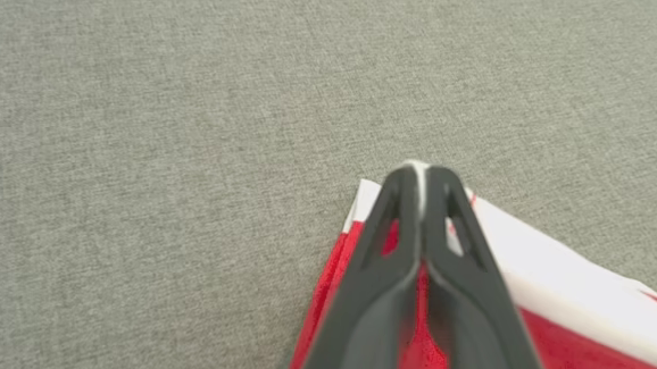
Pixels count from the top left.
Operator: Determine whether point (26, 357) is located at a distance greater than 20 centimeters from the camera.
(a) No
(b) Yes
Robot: a
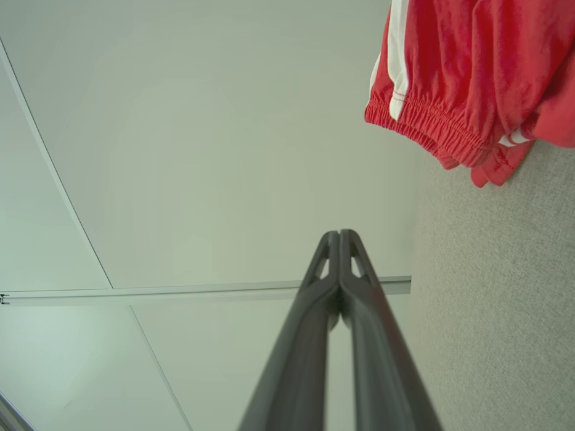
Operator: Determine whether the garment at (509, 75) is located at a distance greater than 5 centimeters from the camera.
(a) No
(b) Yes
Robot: b
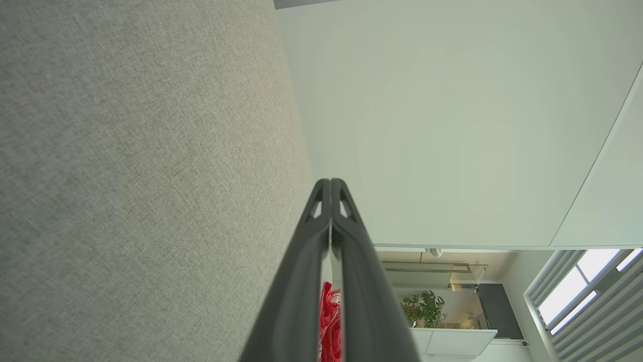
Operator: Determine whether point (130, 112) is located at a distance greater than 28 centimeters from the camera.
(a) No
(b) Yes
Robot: a
